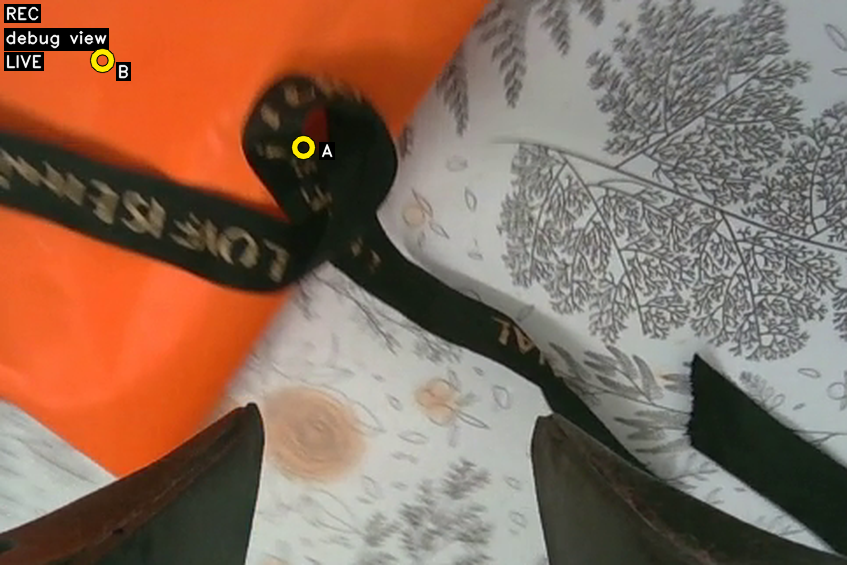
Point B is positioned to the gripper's left.
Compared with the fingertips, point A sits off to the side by 26 mm left.
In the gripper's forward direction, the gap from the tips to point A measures 79 mm.
